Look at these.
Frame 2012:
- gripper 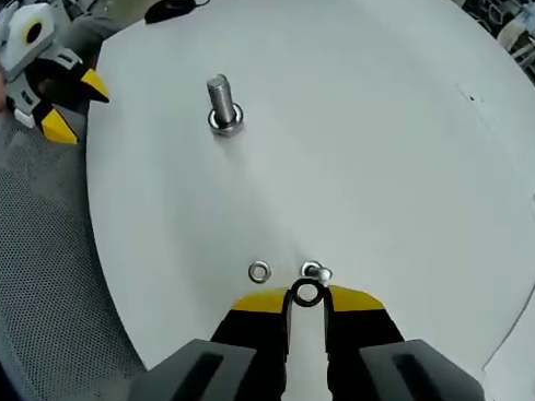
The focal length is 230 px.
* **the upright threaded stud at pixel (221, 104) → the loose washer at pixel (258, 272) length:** 154mm
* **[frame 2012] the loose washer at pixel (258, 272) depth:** 197mm
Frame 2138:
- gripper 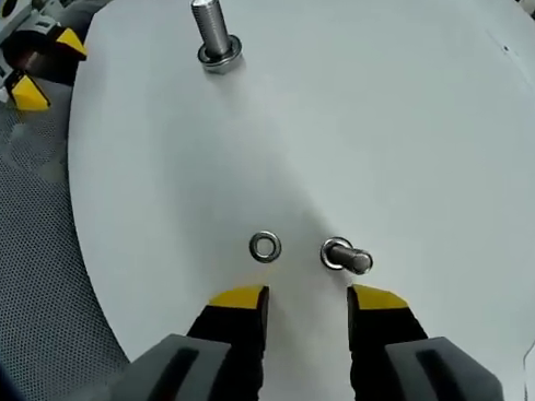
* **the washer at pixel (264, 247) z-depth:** 142mm
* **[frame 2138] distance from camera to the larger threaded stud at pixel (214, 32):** 130mm
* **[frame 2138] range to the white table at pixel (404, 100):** 147mm
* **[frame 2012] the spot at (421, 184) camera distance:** 215mm
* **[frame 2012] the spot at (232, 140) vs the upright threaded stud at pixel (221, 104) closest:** the upright threaded stud at pixel (221, 104)
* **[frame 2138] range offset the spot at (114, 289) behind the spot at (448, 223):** 22mm
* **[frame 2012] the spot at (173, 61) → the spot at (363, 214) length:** 331mm
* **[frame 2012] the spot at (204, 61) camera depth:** 275mm
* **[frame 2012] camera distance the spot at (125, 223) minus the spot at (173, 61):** -67mm
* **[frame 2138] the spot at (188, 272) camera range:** 145mm
